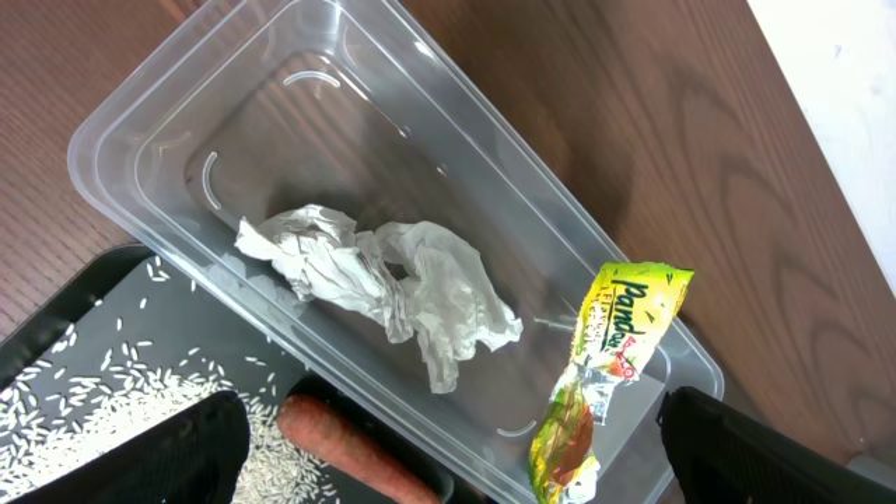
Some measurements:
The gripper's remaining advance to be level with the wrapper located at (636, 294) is 0.127 m.
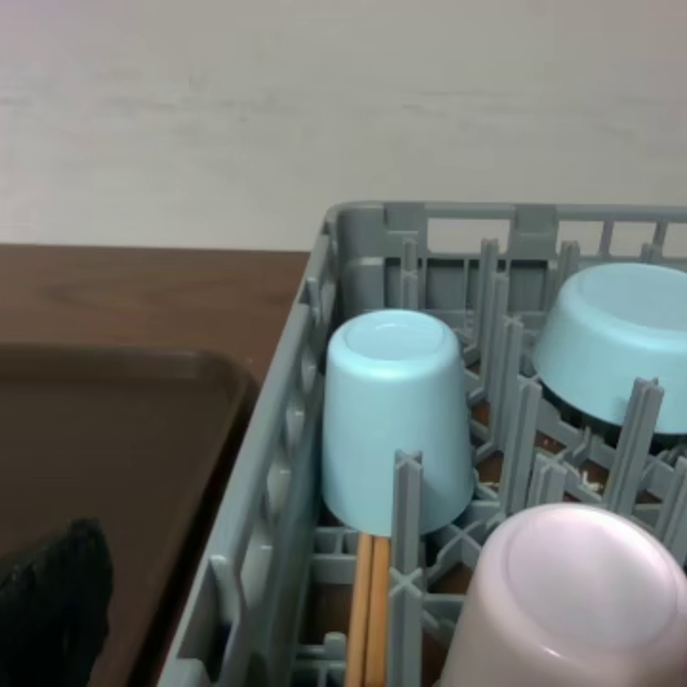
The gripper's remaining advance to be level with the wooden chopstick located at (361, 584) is 0.123 m.
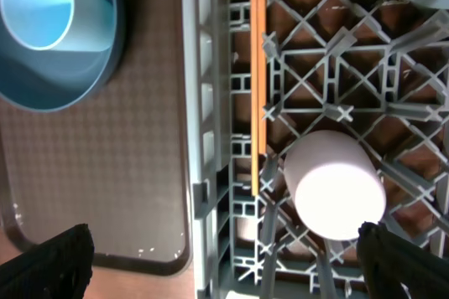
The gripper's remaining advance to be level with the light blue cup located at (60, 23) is 0.202 m.
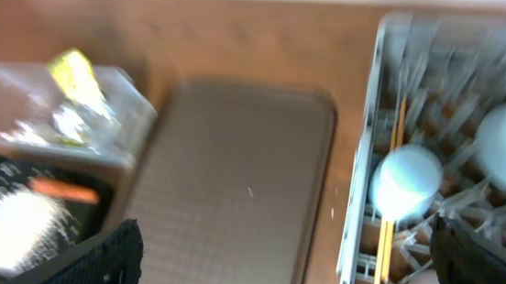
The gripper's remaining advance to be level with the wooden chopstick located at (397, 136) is 0.290 m.
